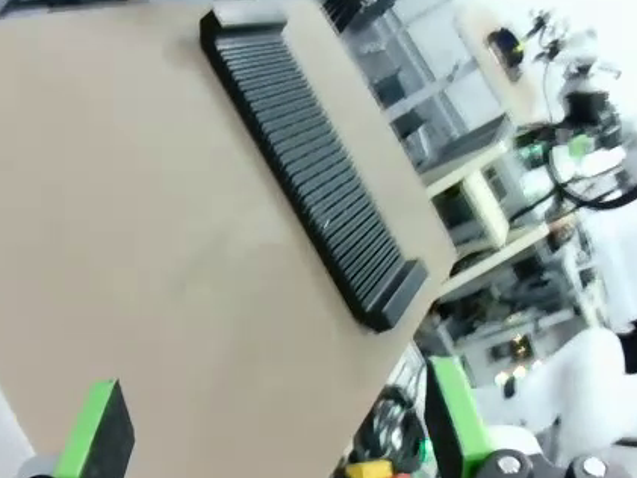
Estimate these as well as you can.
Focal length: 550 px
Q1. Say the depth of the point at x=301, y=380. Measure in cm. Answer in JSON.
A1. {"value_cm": 61.0}

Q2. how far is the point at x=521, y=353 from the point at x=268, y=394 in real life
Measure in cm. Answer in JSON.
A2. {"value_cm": 260.7}

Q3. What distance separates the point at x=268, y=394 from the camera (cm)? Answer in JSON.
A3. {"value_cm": 56.0}

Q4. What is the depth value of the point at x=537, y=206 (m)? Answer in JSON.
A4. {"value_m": 2.659}

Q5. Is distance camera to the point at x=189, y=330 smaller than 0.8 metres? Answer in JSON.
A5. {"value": true}

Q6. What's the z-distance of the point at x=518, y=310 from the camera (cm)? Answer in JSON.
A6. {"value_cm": 288.6}

